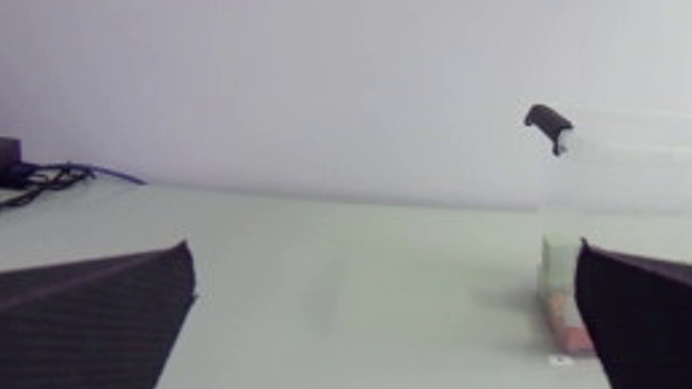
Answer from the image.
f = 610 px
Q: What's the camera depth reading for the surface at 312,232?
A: 70.2 cm
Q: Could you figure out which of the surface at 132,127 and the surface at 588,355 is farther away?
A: The surface at 132,127
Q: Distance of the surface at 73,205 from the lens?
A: 72.8 cm
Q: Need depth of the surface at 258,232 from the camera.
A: 69.5 cm
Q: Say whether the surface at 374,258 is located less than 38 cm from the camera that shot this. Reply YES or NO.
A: NO
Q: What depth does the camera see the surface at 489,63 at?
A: 76.3 cm
